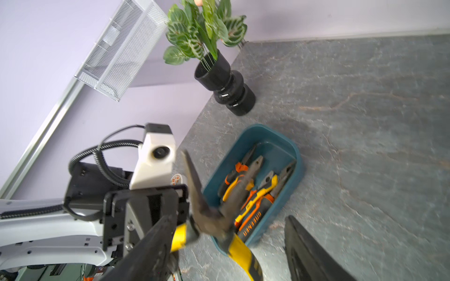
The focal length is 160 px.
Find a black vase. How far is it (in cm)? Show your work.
Pixel: (222, 80)
Edge pixels: (214, 96), (239, 72)
Size in the image = √((239 − 214)² + (96 − 72)²) = 35 px
Real size ≈ 9.7 cm
Depth = focal length × real size / size in the image = 160 × 9.7 / 35 = 44.3 cm
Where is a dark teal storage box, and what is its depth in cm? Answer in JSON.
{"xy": [279, 149], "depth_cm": 37.1}
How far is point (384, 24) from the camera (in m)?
0.32
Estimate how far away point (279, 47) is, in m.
0.53
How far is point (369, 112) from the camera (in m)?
0.29
